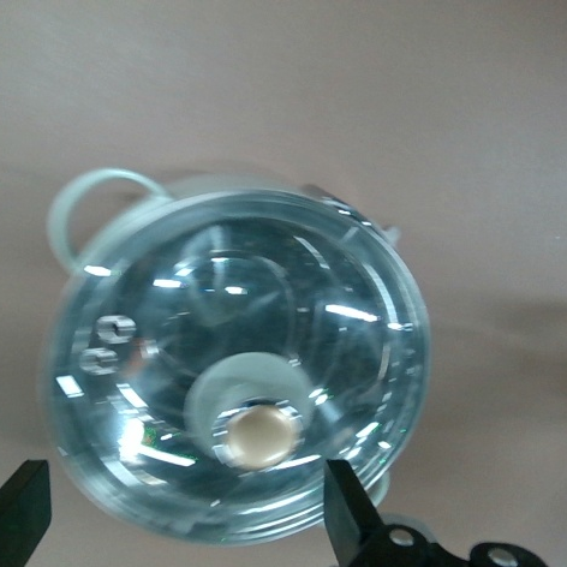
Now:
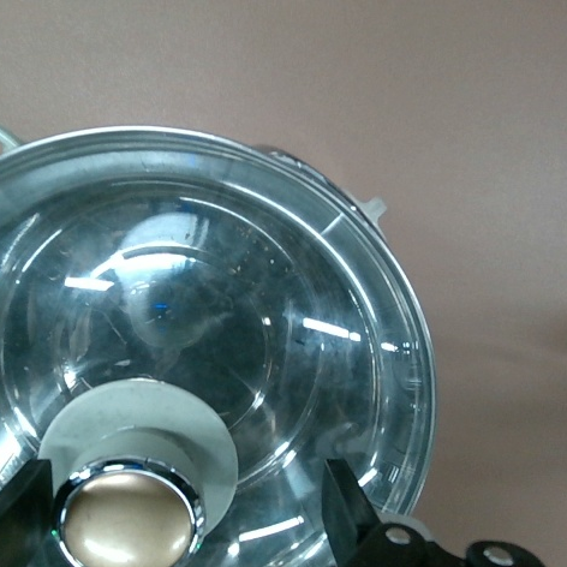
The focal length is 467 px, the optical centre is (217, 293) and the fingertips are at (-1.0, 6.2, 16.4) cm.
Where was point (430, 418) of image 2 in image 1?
[424, 378]
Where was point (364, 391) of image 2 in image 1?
[375, 357]
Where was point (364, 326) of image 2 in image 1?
[378, 312]
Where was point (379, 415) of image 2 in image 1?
[386, 374]
